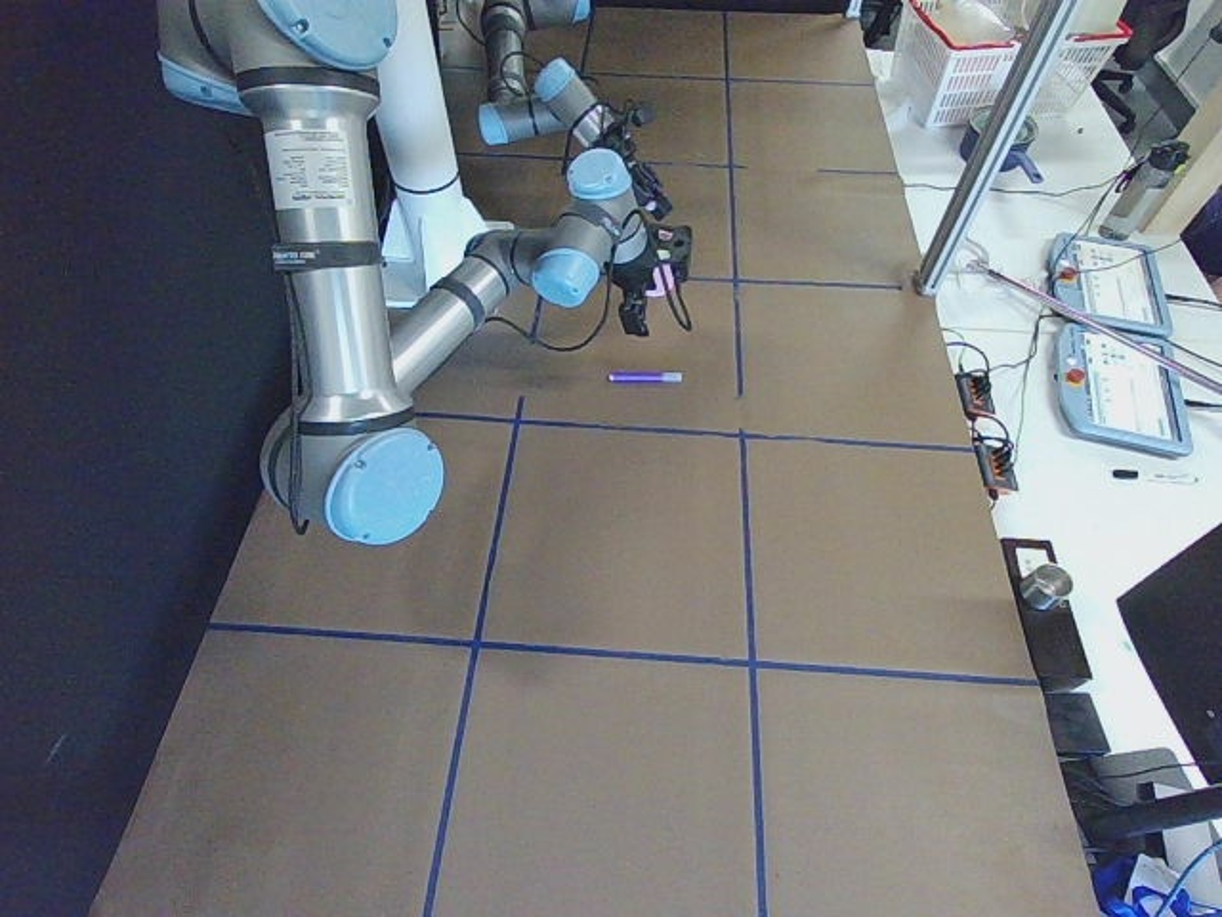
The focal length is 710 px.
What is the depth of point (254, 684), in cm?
98.7
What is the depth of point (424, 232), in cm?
134.3
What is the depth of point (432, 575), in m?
1.082
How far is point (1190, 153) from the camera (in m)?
1.566
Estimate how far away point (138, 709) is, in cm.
104.3
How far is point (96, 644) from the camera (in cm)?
93.9
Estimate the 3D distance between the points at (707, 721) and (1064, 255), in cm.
139.1
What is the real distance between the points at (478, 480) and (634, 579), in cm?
31.5
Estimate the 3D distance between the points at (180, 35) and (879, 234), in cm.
134.8
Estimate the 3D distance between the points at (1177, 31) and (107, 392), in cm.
430.9
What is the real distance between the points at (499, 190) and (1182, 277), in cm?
159.6
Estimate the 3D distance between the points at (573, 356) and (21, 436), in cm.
82.3
